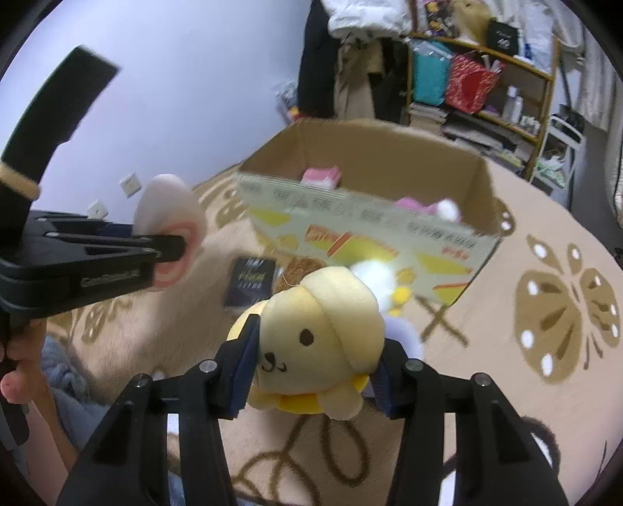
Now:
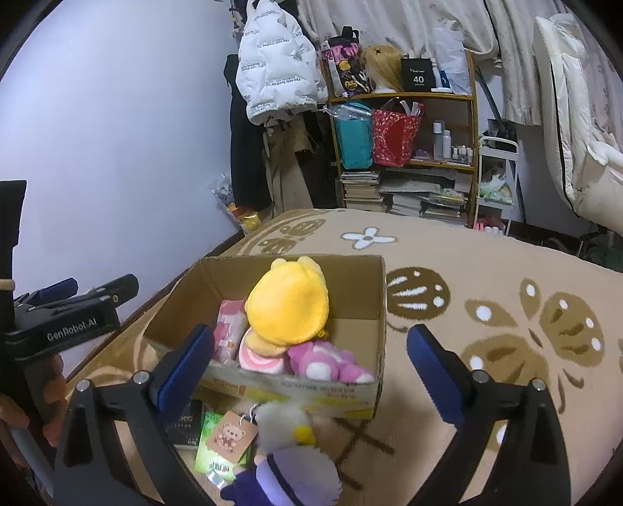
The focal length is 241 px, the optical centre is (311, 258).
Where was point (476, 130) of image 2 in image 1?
[547, 109]
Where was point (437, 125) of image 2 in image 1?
[512, 89]
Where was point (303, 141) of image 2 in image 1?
[377, 64]
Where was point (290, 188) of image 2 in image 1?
[356, 105]
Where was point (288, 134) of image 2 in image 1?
[363, 54]
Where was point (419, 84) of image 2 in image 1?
[503, 47]
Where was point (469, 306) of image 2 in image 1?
[529, 240]
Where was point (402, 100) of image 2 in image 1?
[484, 55]
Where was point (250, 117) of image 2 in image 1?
[332, 29]
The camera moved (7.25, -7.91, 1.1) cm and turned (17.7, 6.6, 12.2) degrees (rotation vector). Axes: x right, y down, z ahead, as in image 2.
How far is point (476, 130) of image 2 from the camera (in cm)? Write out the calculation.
Match in image 1: (547, 109)
Lens distortion: too large to triangulate
Depth ≈ 70.1 cm
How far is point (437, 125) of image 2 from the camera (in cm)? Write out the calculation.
Match in image 1: (512, 89)
Lens distortion: too large to triangulate
Depth ≈ 84.7 cm
